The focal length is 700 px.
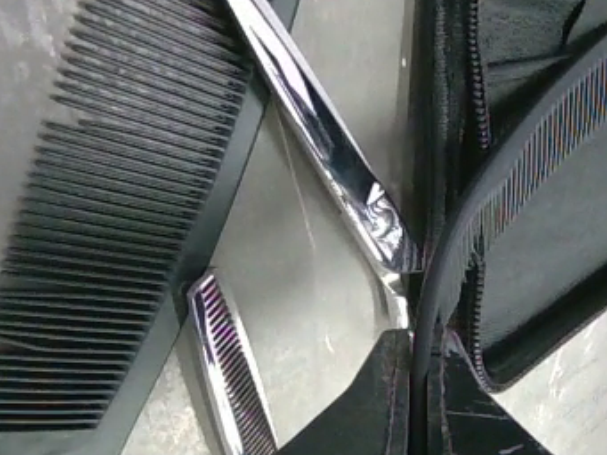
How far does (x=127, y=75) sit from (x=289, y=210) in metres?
0.04

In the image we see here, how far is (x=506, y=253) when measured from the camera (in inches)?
7.40

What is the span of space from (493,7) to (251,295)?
0.08m

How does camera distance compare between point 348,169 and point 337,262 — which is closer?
point 348,169

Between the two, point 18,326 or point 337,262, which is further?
point 337,262

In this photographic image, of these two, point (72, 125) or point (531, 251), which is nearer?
point (72, 125)

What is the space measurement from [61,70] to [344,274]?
0.261 feet

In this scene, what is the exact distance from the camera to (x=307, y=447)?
85 millimetres

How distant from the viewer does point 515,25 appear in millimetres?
156

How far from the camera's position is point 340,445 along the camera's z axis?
0.280ft

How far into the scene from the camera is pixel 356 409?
0.10 meters

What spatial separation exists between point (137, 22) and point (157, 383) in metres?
0.07

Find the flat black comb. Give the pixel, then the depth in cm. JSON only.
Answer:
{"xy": [130, 143], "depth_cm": 12.2}

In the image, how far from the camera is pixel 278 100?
5.12 inches

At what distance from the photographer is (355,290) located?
6.76 inches

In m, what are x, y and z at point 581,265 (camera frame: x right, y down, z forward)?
(0.093, 0.013, 0.222)

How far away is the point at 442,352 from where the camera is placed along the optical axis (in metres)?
0.13

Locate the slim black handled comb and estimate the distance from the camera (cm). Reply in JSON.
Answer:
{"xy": [566, 125], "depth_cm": 17.9}

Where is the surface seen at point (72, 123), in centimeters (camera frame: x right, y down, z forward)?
(-3.5, -1.6, 11.6)
